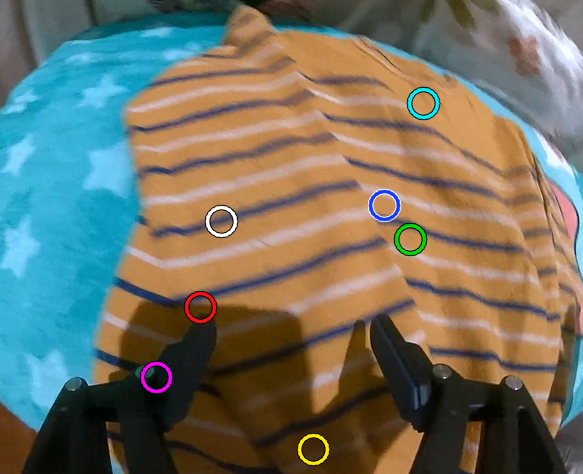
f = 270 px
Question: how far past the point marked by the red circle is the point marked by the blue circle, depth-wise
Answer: about 4.2 centimetres

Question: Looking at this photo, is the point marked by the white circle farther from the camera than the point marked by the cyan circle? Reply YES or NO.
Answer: NO

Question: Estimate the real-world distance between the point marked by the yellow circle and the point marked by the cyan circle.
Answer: about 30.6 centimetres

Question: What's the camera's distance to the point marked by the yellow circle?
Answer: about 10.4 centimetres

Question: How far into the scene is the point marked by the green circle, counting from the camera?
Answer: about 16.8 centimetres

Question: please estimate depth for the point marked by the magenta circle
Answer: about 6.8 centimetres

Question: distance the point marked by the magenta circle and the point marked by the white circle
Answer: about 10.0 centimetres

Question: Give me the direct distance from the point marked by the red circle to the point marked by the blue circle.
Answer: about 13.4 centimetres

